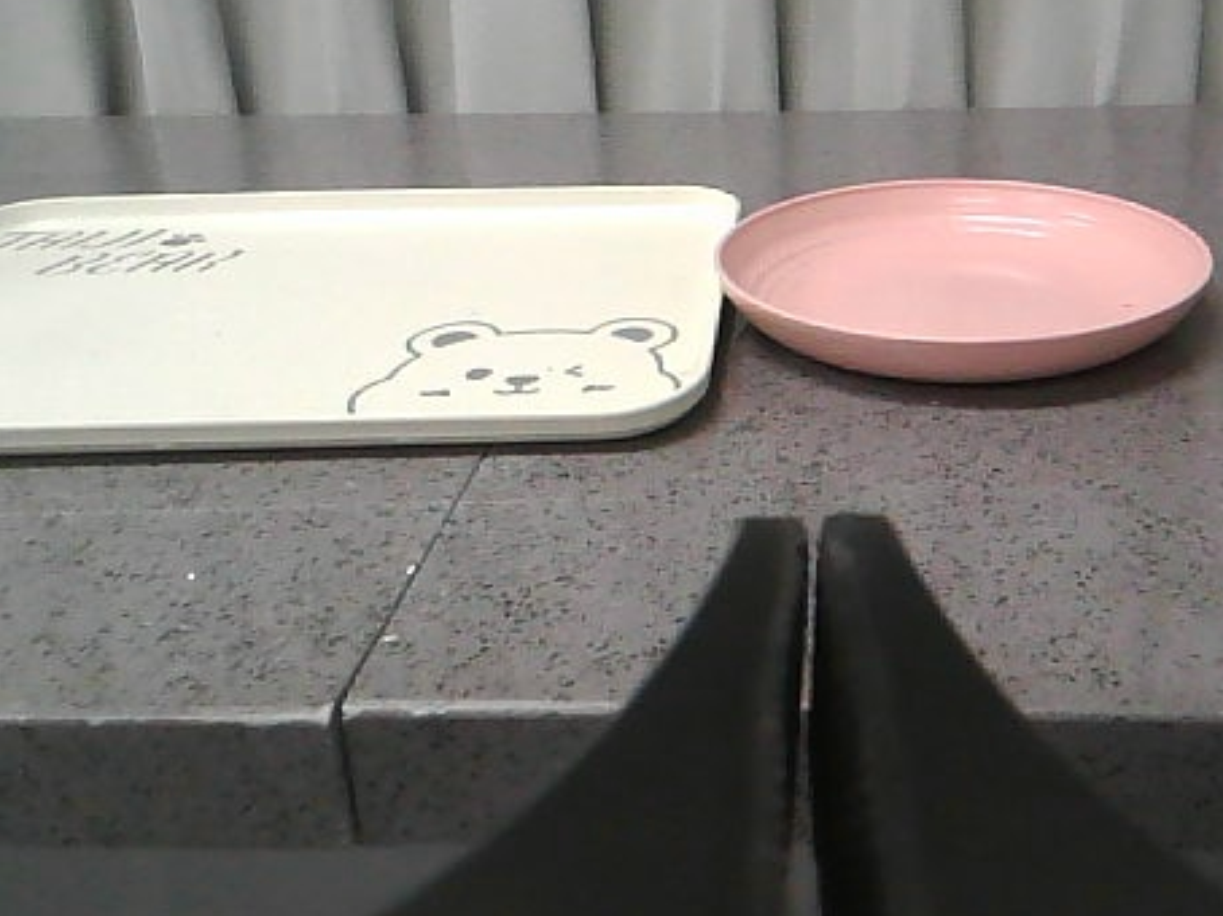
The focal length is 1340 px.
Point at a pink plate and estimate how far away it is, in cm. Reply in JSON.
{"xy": [928, 281], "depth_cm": 57.1}
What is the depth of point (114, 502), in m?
0.417
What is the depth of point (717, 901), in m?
0.063
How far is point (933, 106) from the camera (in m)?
0.924
